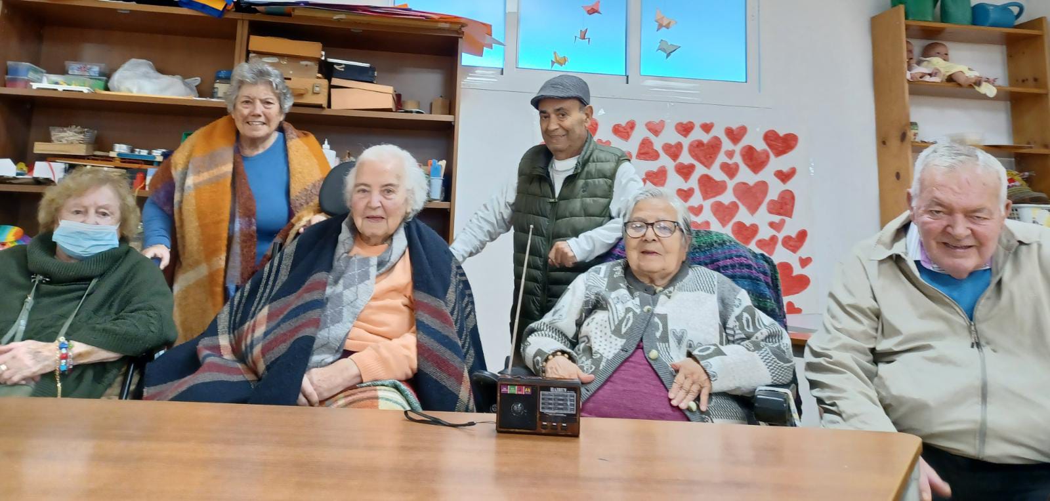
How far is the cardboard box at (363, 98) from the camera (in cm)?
334.0
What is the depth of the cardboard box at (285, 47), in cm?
322.1
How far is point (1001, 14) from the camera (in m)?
4.15
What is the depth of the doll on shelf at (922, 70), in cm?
406.2
